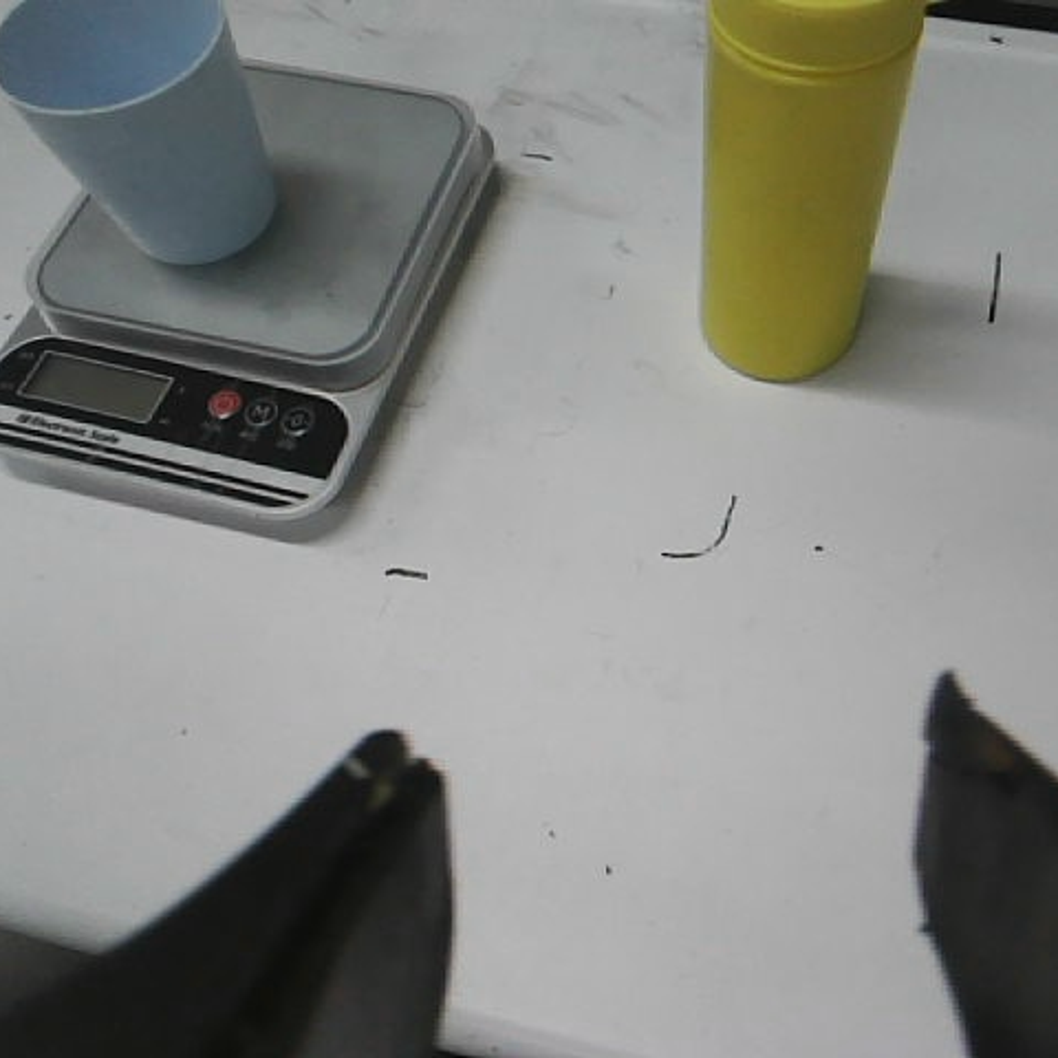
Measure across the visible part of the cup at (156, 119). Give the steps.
Real size ≈ 6.6 cm
Endpoints: (52, 151), (250, 91)
Apparent size = √((250 - 52)² + (151 - 91)²) = 207 px
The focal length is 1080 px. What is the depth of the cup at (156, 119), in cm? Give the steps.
Depth = focal length · real size / apparent size = 1080 · 6.6 / 207 = 34.4 cm
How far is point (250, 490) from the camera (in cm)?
38.6
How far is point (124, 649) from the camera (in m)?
0.377
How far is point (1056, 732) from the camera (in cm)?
35.6
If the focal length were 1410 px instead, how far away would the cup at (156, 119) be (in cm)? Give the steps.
Depth = focal length · real size / apparent size = 1410 · 6.6 / 207 = 45.0 cm
